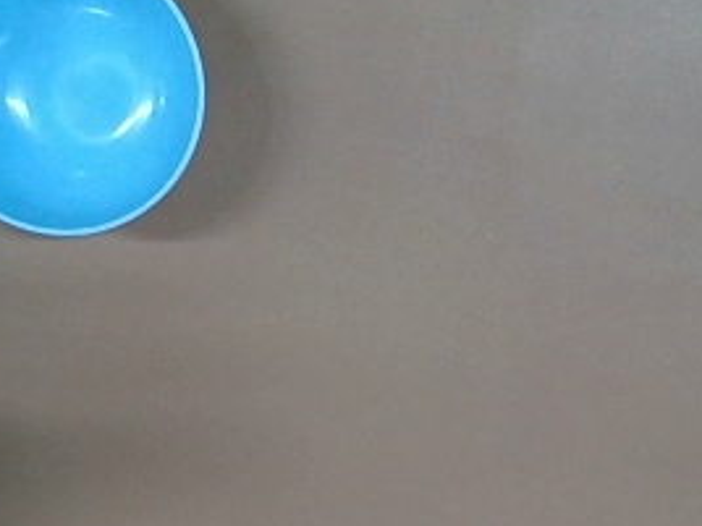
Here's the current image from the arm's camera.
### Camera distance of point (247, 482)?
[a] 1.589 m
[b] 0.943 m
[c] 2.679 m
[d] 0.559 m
[d] 0.559 m

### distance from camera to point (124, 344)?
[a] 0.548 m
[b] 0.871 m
[a] 0.548 m

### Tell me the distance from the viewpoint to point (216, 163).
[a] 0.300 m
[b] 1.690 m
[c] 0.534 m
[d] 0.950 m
[c] 0.534 m

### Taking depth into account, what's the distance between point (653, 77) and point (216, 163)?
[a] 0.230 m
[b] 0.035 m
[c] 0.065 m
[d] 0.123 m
[a] 0.230 m

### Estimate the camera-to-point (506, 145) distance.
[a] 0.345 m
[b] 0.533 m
[b] 0.533 m

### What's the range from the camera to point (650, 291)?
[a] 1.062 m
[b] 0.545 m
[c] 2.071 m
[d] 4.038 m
[b] 0.545 m

